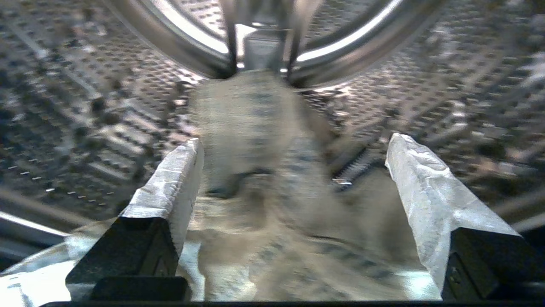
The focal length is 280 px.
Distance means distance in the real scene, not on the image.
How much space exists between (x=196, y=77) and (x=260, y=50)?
132 millimetres

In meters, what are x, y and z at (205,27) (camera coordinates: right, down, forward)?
(-0.128, -0.237, 0.513)

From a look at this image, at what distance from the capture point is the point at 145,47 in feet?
1.53

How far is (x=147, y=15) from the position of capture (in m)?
0.47

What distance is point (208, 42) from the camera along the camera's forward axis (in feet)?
1.72

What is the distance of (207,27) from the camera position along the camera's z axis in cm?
51.3

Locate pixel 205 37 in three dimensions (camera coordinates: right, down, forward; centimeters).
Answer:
(-12.9, -22.2, 52.0)

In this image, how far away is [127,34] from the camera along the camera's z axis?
445 millimetres

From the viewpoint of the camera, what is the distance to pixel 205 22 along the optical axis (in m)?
0.51

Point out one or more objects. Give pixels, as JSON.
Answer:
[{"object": "drum", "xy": [84, 85]}]

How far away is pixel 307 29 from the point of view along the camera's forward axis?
52.0 centimetres

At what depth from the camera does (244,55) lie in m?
0.54

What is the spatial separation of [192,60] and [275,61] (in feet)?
0.52
